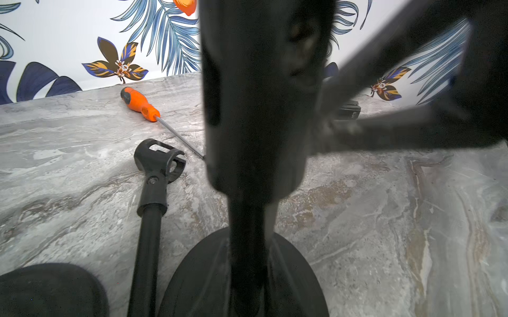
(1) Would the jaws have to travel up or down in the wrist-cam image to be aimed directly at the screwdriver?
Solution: up
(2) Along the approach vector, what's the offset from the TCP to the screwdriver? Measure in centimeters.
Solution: 25.2
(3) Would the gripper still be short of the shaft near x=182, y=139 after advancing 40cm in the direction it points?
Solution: no
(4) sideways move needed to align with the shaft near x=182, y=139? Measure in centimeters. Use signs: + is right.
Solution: -10.1
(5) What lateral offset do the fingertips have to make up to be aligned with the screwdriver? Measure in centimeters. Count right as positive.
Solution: -20.0
